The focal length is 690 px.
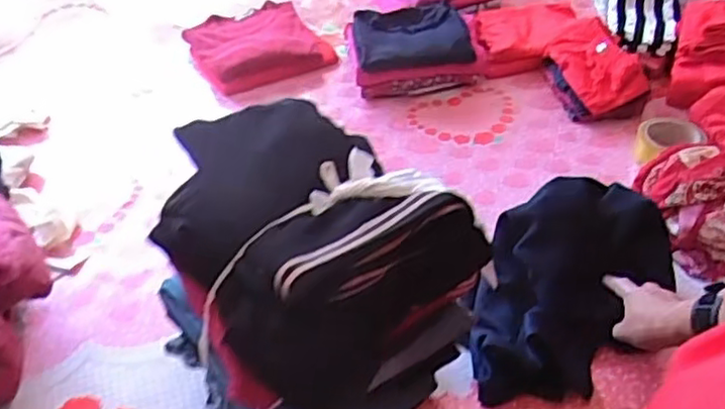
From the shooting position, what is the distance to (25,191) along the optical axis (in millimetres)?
1110

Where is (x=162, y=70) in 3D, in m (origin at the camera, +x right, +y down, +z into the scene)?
(-0.411, -0.275, 1.406)

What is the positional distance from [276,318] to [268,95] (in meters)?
0.873

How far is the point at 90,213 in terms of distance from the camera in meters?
1.104

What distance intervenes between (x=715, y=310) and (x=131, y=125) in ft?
3.343

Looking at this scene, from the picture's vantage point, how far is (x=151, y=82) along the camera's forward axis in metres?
1.383

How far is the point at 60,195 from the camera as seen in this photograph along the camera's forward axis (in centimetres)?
112.5

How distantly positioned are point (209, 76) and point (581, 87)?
2.266 feet

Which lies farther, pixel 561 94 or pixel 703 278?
pixel 561 94

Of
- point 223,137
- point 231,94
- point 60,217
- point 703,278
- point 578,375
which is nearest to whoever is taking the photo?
point 223,137

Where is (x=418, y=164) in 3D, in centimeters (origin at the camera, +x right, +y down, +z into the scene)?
(9.5, -6.8, 118.8)

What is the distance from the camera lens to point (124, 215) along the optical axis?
108.4 cm

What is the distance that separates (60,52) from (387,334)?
3.685 ft

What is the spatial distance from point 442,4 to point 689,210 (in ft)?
2.107

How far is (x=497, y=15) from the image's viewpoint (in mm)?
1419

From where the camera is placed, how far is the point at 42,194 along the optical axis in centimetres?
112.7

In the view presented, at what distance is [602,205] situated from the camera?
890mm

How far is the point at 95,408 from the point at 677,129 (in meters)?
0.962

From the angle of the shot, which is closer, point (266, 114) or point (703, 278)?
point (266, 114)

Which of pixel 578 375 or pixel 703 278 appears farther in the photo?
pixel 703 278

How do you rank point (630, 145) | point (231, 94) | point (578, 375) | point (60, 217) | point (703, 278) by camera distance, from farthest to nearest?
point (231, 94) → point (630, 145) → point (60, 217) → point (703, 278) → point (578, 375)

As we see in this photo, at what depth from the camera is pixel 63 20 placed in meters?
1.536

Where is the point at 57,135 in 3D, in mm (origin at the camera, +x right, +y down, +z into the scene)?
(-564, -127, 1252)
